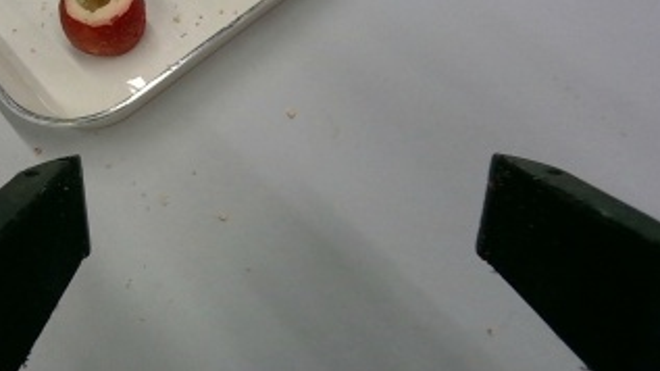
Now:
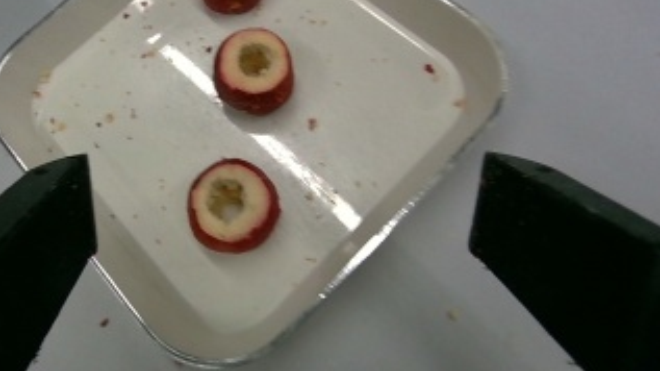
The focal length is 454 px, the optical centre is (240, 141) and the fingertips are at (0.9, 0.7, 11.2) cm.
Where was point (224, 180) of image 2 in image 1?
out of view
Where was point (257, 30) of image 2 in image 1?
out of view
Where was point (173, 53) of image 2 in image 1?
out of view
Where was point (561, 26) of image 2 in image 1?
out of view
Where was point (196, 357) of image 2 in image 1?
[51, 117]
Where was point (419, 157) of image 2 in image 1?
out of view
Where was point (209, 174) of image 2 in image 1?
out of view
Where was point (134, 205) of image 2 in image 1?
[15, 22]
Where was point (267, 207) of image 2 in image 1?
[130, 0]
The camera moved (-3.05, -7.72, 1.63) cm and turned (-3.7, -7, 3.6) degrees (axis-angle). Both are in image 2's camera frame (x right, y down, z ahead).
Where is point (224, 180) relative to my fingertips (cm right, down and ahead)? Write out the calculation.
Same point in image 1: out of view, so can't triangulate
Depth ≈ 14.6 cm
Right of the camera = (x − centre x) × depth ÷ focal length = (224 − 240) × 14.6 ÷ 454 = -0.5 cm
Down from the camera = (y − centre y) × depth ÷ focal length = (180 − 141) × 14.6 ÷ 454 = 1.3 cm
Offset = (right, down, depth) − fingertips = (-0.5, 1.3, 14.6) − (0.9, 0.7, 11.2) = (-1.4, 0.6, 3.4) cm
Between the fingers? no
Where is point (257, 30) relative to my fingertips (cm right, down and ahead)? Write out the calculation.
Same point in image 1: out of view, so can't triangulate
Depth ≈ 16.1 cm
Right of the camera = (x − centre x) × depth ÷ focal length = (257 − 240) × 16.1 ÷ 454 = 0.6 cm
Down from the camera = (y − centre y) × depth ÷ focal length = (30 − 141) × 16.1 ÷ 454 = -3.9 cm
Offset = (right, down, depth) − fingertips = (0.6, -3.9, 16.1) − (0.9, 0.7, 11.2) = (-0.3, -4.6, 4.9) cm
Between the fingers? no
